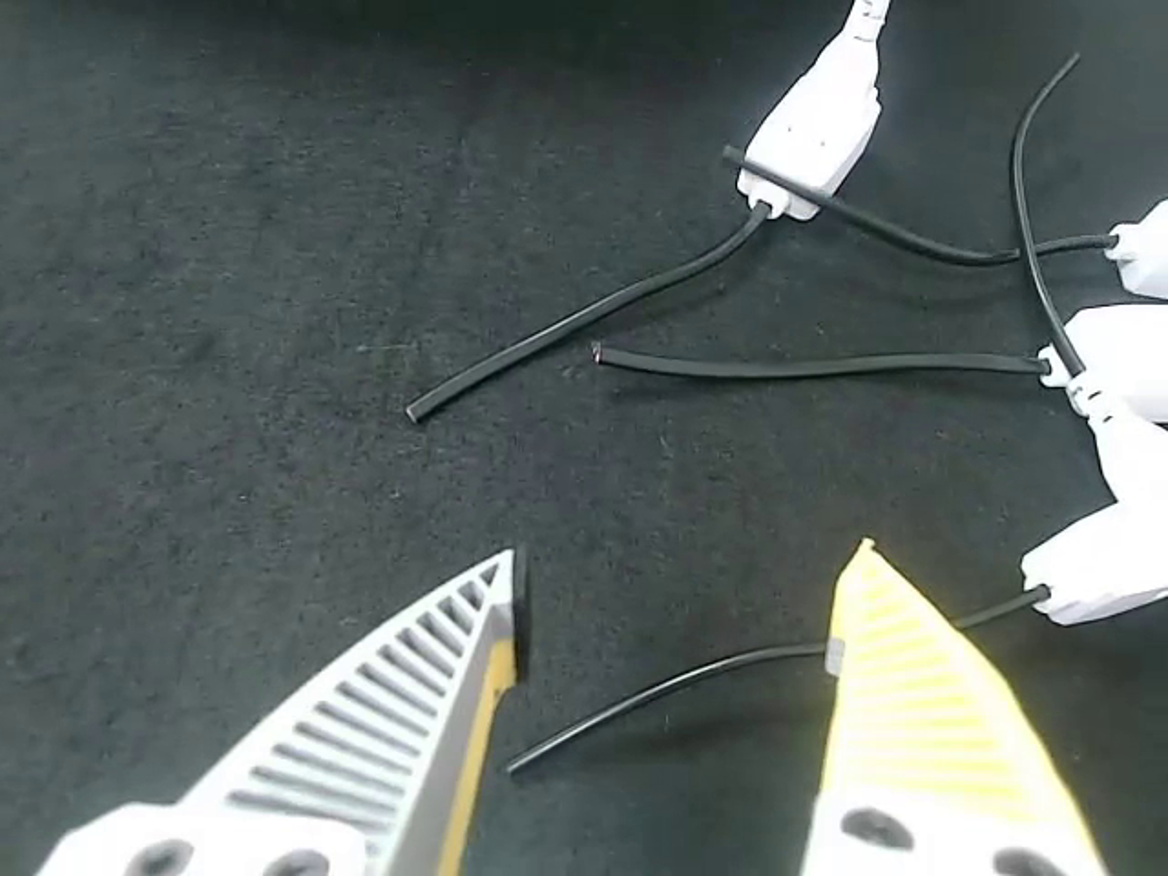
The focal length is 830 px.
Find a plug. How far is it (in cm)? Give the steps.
Pixel: (1101, 566)
Endpoints: (1088, 517), (1116, 613)
Size in the image = √((1116 − 1088)² + (613 − 517)²) = 100 px
Real size ≈ 2.3 cm
Distance = focal length × real size / size in the image = 830 × 2.3 / 100 = 19.1 cm
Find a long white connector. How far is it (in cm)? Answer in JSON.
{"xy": [813, 137], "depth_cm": 25.9}
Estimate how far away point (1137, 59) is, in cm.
32.0
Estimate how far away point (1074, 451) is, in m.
0.231
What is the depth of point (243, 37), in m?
0.296
